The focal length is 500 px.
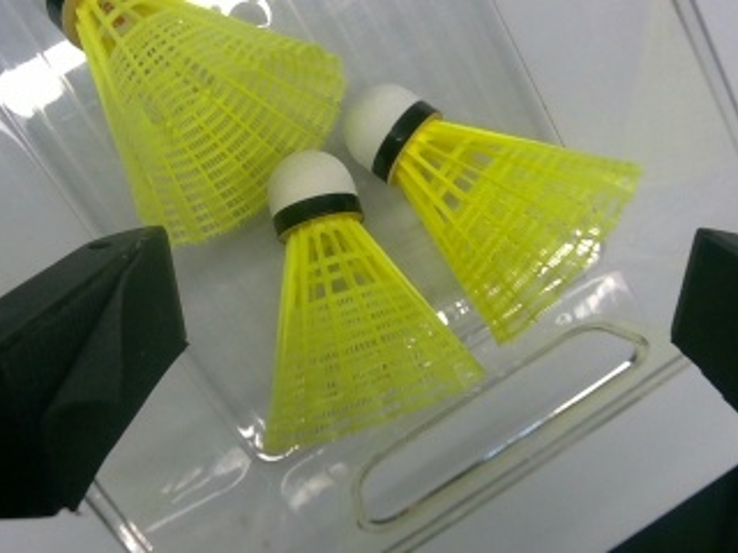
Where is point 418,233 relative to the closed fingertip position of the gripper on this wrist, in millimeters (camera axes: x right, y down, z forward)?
(5, -11, 69)

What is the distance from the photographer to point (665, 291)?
0.191 metres

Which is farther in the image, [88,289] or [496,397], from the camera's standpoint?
[496,397]

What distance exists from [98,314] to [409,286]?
83mm

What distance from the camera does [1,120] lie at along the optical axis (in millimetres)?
158

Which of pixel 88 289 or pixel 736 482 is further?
pixel 736 482

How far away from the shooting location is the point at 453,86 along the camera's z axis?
0.560ft

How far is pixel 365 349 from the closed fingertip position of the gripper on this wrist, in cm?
3.9

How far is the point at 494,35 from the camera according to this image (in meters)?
0.170

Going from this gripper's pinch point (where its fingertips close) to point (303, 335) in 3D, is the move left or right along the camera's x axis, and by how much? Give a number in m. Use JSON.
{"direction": "left", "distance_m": 0.030}

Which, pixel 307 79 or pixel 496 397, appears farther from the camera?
pixel 496 397

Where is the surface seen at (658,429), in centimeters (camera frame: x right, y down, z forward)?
(12.1, 6.4, 20.0)

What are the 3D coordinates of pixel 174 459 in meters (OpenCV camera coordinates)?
(-0.067, 0.063, 0.178)

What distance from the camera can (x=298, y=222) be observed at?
141 mm

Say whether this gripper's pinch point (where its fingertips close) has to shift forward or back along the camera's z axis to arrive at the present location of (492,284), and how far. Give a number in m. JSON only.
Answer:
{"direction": "forward", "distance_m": 0.027}

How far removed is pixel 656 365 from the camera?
0.642 feet

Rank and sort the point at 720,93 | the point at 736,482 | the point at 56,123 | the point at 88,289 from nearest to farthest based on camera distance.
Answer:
the point at 88,289
the point at 56,123
the point at 720,93
the point at 736,482

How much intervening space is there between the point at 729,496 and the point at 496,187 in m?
0.189

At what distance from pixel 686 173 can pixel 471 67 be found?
0.311ft

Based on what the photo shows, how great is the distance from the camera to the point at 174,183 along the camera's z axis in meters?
0.145

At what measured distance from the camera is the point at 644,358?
0.195 metres

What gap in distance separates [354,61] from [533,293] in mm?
97

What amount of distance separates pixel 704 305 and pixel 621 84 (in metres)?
0.127

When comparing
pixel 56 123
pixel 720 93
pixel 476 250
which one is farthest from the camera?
pixel 720 93

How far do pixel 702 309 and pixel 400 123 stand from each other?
0.092 meters

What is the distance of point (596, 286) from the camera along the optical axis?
18.8 cm

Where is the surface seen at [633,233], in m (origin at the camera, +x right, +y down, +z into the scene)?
(0.102, -0.017, 0.186)
